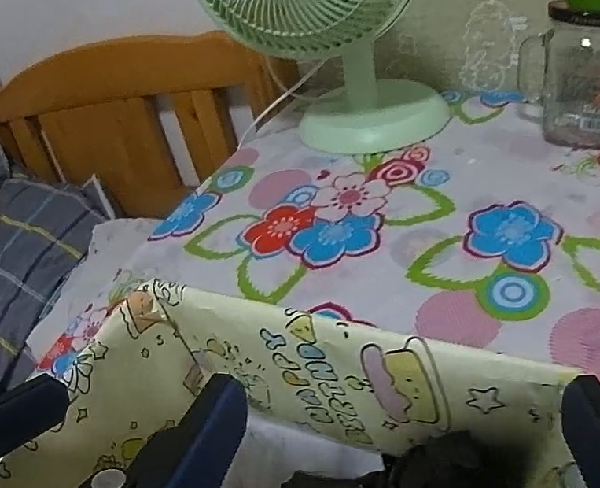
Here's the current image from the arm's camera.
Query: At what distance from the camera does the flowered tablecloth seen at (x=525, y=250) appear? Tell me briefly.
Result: Roughly 12.6 inches from the viewpoint.
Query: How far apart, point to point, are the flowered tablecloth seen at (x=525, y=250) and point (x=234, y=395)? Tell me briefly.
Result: 10.9 inches or so.
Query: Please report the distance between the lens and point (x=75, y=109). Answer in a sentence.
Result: It's about 35.1 inches away.
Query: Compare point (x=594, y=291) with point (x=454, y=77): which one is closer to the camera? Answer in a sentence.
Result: Point (x=594, y=291) is closest.
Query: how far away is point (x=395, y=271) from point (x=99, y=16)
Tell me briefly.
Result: Looks like 29.1 inches.
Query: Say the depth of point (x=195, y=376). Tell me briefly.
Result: About 9.6 inches from the camera.
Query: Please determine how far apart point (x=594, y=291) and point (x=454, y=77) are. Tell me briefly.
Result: Somewhere around 15.3 inches.
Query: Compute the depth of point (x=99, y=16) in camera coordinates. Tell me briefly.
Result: Depth: 29.6 inches.
